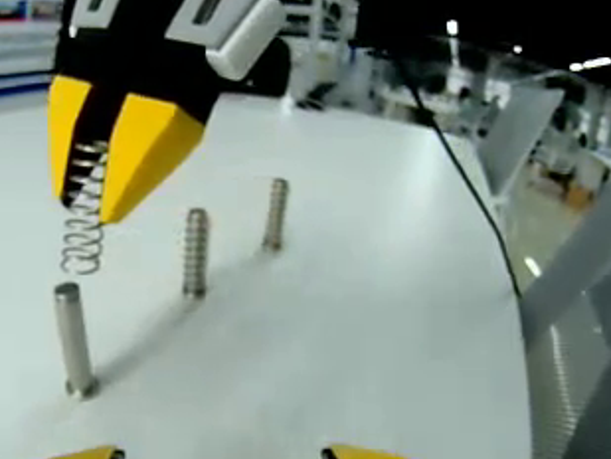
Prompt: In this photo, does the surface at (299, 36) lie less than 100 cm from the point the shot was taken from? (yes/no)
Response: No.

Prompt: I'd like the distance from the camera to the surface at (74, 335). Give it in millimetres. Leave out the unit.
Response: 150

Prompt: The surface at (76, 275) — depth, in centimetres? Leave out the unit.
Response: 25.9

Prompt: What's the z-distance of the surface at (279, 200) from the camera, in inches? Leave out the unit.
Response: 13.1

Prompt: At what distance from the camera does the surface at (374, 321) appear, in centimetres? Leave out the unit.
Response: 27.6

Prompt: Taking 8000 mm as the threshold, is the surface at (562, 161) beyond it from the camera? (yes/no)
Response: No.

